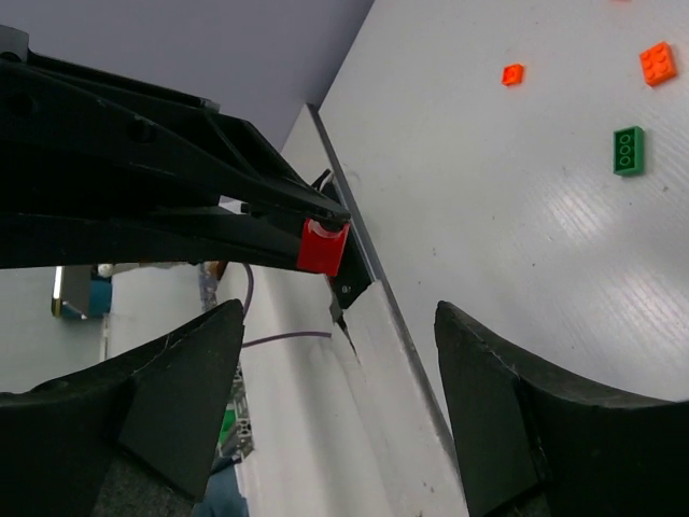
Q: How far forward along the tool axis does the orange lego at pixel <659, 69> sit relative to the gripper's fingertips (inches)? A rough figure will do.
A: 8
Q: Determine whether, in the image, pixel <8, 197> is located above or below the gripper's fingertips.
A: above
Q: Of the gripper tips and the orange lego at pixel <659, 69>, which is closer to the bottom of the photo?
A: the gripper tips
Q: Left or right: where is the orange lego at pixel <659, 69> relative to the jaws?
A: right
